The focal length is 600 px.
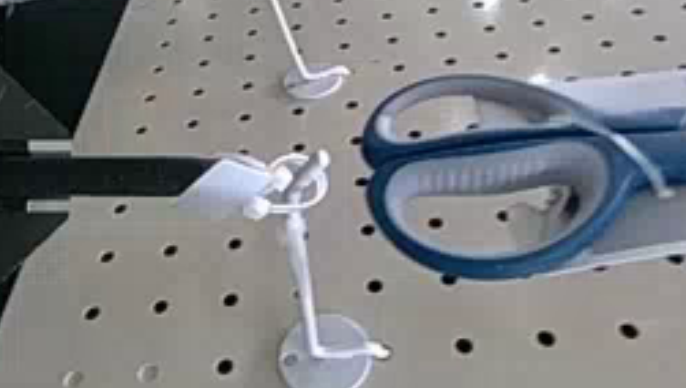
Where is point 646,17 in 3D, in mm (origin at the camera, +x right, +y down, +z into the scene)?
(175, -103, 350)

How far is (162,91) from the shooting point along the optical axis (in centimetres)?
34.4

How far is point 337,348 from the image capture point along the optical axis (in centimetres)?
21.6

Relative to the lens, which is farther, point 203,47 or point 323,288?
point 203,47

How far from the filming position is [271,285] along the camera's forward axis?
9.53 inches

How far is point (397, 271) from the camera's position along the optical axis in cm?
24.1

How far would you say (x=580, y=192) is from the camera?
14.9cm

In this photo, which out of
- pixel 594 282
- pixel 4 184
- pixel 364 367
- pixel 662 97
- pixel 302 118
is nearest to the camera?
pixel 4 184

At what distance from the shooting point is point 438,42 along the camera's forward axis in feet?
1.153

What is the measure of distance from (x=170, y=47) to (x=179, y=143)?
0.100 meters

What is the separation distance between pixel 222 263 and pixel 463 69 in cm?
17.3

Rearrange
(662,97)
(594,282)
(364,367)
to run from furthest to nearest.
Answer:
(594,282)
(364,367)
(662,97)

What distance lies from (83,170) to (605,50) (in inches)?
11.67

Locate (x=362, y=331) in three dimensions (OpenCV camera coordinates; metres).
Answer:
(0.006, 0.050, 0.220)

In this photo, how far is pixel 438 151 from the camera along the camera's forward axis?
0.155 metres

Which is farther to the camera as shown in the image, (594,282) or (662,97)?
(594,282)

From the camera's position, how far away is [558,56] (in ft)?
1.091

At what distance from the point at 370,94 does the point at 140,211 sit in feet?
0.443

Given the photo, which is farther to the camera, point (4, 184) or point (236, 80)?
point (236, 80)

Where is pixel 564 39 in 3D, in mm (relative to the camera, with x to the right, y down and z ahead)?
(125, -88, 343)

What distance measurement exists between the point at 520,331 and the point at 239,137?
168mm

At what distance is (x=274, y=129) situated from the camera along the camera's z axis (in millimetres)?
310

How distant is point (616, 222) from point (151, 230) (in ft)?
0.644
